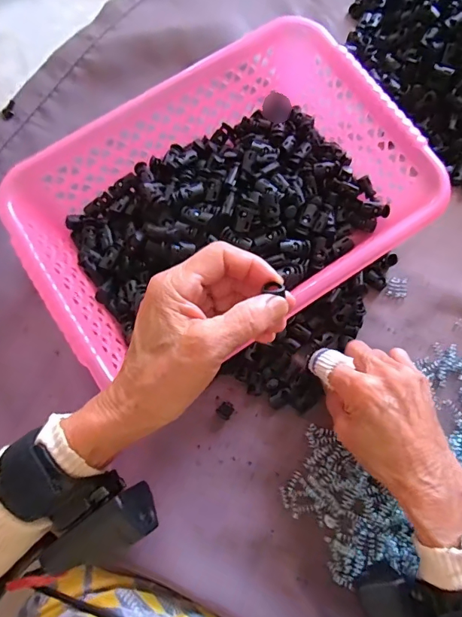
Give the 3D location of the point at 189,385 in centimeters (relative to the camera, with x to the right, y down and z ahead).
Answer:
(-2.2, 4.2, 23.4)

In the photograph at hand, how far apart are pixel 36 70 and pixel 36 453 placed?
0.40 metres

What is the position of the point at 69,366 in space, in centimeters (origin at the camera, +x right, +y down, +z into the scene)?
(-13.8, 5.0, 37.8)

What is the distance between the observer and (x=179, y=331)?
233mm

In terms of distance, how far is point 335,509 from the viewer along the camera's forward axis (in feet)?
1.12

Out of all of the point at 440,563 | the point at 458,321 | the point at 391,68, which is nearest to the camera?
the point at 440,563

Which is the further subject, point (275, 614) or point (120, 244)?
point (120, 244)

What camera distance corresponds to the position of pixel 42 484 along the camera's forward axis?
0.23 metres

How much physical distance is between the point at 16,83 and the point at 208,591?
501 mm

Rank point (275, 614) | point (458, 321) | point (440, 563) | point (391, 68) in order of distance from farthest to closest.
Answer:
point (391, 68)
point (458, 321)
point (275, 614)
point (440, 563)

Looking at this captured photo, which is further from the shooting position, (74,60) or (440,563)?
(74,60)

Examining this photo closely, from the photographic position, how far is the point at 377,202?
15.07 inches

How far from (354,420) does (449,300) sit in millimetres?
166

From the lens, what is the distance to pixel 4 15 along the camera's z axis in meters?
0.47

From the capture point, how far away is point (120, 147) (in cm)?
37.3

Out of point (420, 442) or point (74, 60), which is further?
point (74, 60)

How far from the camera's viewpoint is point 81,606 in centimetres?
32.2

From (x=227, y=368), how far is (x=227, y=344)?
14.2 centimetres

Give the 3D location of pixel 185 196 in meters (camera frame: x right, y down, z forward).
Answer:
(-0.037, -0.093, 0.360)

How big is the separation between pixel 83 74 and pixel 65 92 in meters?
0.03

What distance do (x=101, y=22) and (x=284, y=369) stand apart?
1.320ft

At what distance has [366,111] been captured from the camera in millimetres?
363

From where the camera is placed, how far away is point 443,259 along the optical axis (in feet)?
1.30
